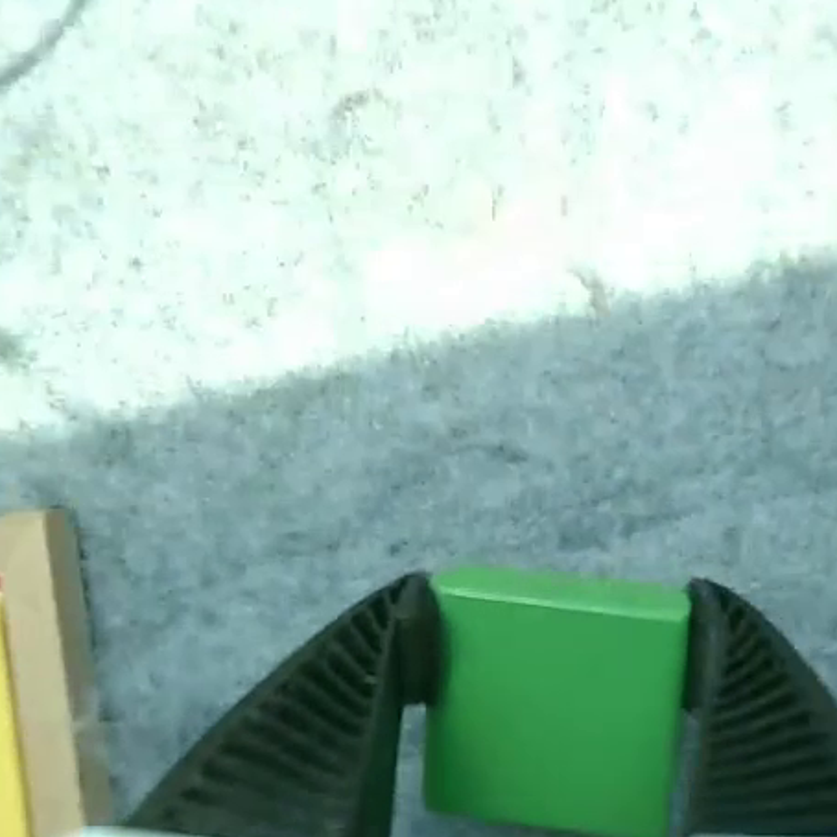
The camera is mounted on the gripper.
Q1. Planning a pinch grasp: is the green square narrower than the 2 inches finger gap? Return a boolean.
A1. True

